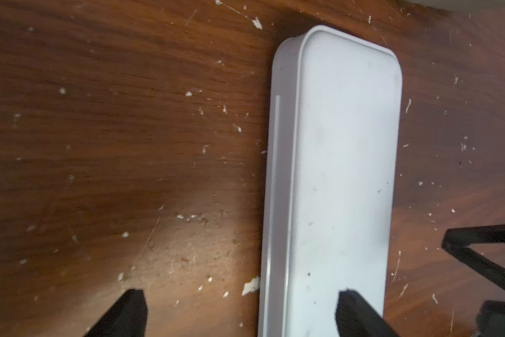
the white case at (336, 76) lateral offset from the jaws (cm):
right: 5
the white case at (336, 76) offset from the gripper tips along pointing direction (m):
0.07
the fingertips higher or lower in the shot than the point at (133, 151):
lower
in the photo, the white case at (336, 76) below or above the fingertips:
above
